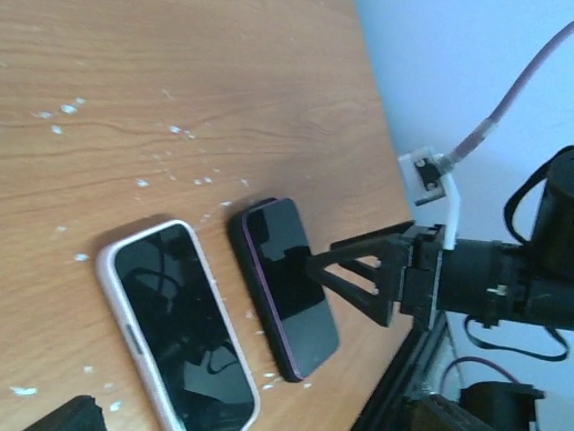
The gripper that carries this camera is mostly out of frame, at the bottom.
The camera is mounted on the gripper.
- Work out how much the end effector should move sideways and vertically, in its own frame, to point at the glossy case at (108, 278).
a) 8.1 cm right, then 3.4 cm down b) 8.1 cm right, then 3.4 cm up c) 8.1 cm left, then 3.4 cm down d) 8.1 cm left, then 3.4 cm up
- c)
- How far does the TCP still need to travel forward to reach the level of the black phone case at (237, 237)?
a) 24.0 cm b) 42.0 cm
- a)
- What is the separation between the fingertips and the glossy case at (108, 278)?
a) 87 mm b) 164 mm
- b)
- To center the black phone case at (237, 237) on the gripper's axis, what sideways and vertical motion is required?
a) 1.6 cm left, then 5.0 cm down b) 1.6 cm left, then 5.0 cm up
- a)
